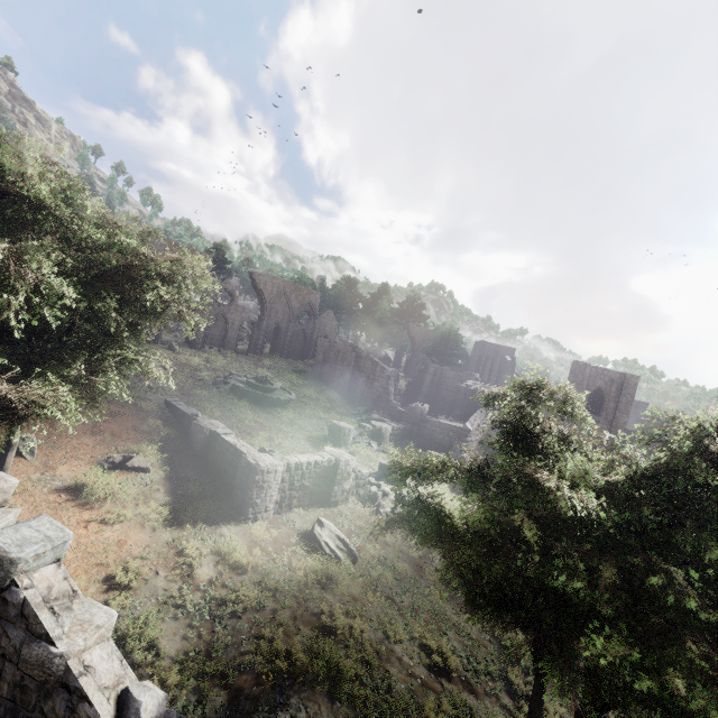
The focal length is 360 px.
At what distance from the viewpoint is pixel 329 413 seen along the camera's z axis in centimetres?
3139

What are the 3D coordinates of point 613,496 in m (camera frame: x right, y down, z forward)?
(5.20, 2.81, 7.35)

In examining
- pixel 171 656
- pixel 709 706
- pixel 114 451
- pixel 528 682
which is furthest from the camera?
pixel 114 451

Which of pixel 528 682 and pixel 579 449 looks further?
pixel 528 682

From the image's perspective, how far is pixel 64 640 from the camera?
480 cm

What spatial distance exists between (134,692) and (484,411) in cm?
3092

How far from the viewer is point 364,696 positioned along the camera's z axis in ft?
30.5

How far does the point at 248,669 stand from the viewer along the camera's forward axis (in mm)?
9047

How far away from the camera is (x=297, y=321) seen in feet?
155

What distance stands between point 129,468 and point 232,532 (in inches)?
201

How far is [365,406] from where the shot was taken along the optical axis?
1436 inches

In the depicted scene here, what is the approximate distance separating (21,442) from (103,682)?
39.4ft

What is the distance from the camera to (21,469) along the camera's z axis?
12.5 metres

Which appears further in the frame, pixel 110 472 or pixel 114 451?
pixel 114 451

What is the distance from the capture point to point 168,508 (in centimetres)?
1334

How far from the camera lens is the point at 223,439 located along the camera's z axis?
55.6 ft

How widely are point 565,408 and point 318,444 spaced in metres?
19.1

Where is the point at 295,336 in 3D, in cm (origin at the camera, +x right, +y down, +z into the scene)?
(-840, -305, 4756)

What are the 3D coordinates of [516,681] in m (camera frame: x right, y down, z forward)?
(4.99, 10.22, 11.38)

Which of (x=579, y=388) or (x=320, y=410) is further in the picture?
(x=579, y=388)

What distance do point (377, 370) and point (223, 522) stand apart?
970 inches

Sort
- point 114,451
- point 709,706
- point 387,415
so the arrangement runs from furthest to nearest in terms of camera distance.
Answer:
point 387,415 → point 114,451 → point 709,706

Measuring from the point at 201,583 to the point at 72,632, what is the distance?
6865 millimetres
